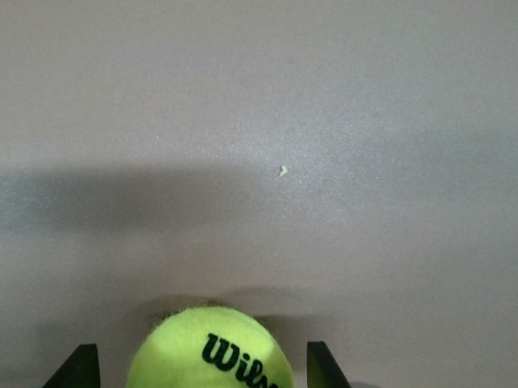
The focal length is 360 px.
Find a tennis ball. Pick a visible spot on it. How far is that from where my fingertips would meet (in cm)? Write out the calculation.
Where the fingertips would meet: pixel (203, 350), depth ≈ 16.4 cm
Tennis ball: pixel (211, 378), depth ≈ 12.0 cm
Ahead = object depth - fingertip depth = 12.0 - 16.4 = -4.4 cm
Right of the fingertips ≈ 0.6 cm
Down from the fingertips ≈ -0.7 cm
Straight-line distance = sqrt(ahead^2 + right^2 + down^2) = sqrt((-4.4)^2 + 0.6^2 + (-0.7)^2) = 4.5 cm
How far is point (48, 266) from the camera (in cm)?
16.8
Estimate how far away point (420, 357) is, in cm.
18.1
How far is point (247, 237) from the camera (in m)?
0.17
